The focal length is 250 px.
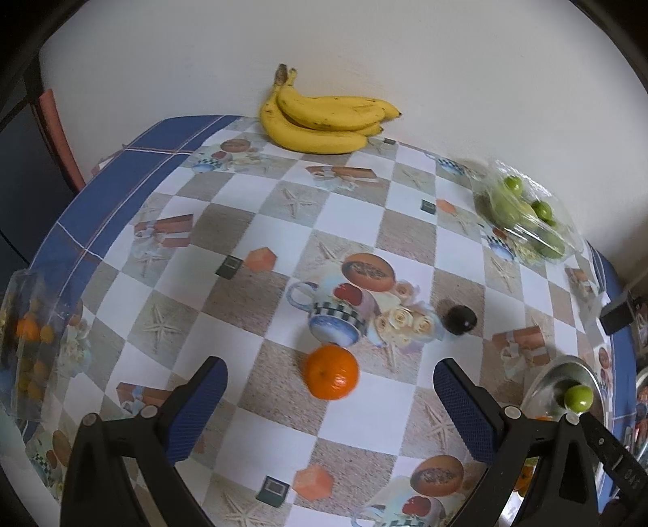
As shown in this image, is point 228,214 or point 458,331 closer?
point 458,331

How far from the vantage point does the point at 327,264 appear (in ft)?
0.775

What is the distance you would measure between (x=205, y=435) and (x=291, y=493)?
8.1 centimetres

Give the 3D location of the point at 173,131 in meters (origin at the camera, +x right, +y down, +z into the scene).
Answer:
(-0.325, -0.321, 0.372)

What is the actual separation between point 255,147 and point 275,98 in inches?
3.36

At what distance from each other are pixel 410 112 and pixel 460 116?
3.36 inches

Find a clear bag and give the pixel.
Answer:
(28, 345)

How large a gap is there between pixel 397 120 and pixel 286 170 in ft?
0.721

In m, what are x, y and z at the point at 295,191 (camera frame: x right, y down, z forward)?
(-0.040, -0.113, 0.282)

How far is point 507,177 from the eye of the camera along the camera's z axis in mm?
300

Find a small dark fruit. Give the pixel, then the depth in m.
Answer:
(459, 320), 0.198 m

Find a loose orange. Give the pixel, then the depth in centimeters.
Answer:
[331, 372], 15.9 centimeters

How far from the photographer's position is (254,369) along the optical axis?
18.5 centimetres

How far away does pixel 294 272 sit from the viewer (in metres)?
0.229

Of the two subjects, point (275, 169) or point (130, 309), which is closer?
point (130, 309)

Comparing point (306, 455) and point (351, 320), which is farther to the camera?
point (351, 320)

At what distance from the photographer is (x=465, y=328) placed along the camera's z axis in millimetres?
197

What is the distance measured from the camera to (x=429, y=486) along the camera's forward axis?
0.143m

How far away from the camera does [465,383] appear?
0.271ft

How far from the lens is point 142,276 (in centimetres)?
21.3
